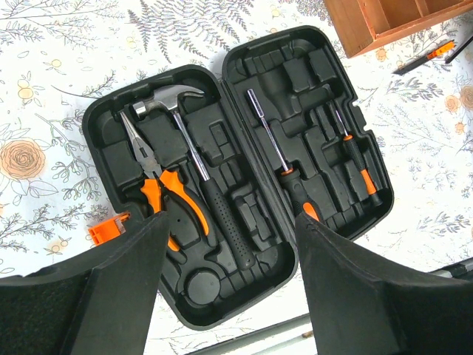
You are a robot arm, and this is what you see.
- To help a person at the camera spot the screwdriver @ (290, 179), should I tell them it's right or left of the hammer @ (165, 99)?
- right
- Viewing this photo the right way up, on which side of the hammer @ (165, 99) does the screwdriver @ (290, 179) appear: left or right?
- right
